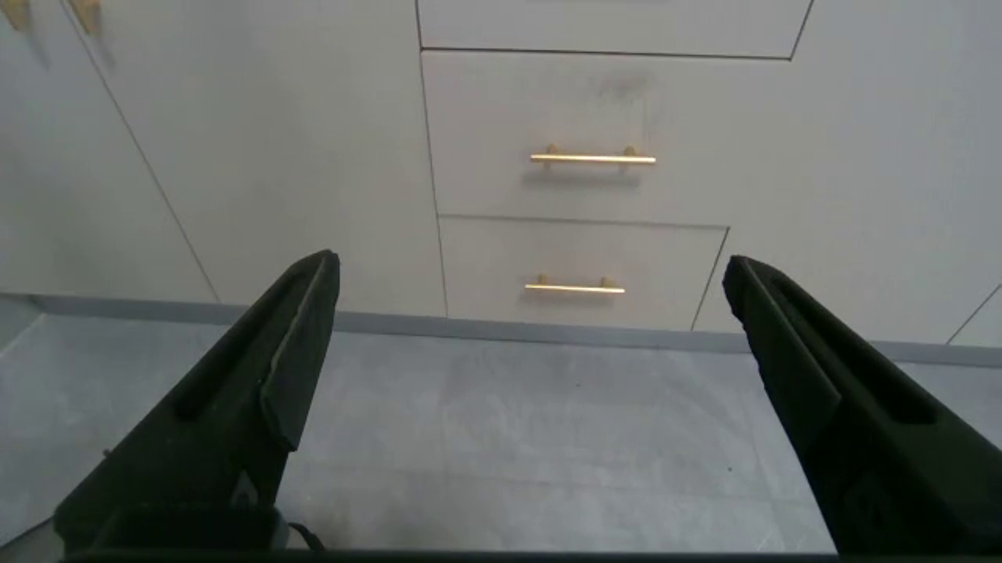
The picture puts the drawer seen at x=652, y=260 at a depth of 0.709 m.
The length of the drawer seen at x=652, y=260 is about 0.381 m.
